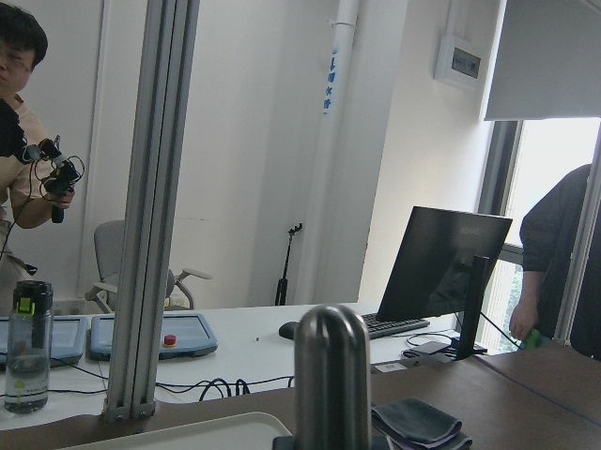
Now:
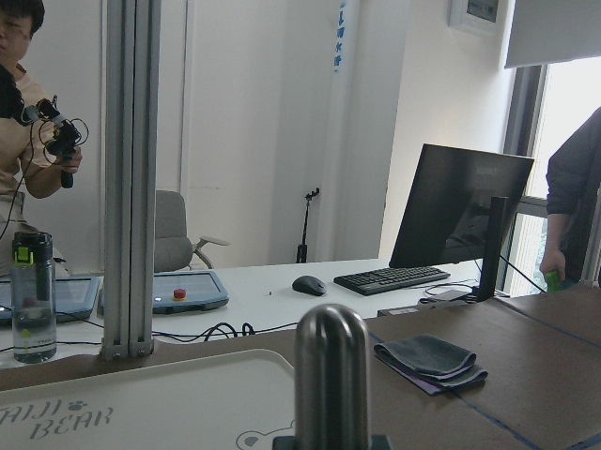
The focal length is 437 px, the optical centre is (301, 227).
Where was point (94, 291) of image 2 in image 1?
[83, 334]
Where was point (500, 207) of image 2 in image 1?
[480, 267]
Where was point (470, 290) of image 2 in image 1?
[449, 341]
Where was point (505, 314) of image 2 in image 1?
[485, 374]
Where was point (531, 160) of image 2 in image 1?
[509, 220]
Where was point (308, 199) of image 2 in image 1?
[291, 234]
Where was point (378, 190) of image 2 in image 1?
[361, 231]
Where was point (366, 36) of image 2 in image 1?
[356, 83]
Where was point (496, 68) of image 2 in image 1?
[476, 120]
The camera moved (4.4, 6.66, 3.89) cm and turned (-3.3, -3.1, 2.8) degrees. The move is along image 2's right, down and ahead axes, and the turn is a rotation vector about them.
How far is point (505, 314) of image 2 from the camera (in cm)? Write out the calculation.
In image 1: (485, 374)
Lens distortion: small
Corrected for the turn = (485, 374) rotated by (3.3, 3.1, -2.8) degrees = (517, 340)
Parallax in y = 340 - 314 = 26 px
Pixels from centre = 340 - 227 = 113 px
Depth = (focal length * move down - pixels from centre * move ahead) / parallax = (437 * 6.66 - 113 * 3.89) / 26 = (2910.42 - 439.57) / 26 = 2470.85 / 26 = 95.0 cm
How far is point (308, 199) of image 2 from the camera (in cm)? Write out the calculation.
In image 1: (291, 234)
Lens distortion: small
Corrected for the turn = (291, 234) rotated by (3.3, 3.1, -2.8) degrees = (314, 209)
Parallax in y = 209 - 199 = 10 px
Pixels from centre = 209 - 227 = -18 px
Depth = (focal length * move down - pixels from centre * move ahead) / parallax = (437 * 6.66 - (-18) * 3.89) / 10 = (2910.42 - (-70.02)) / 10 = 2980.44 / 10 = 298.0 cm
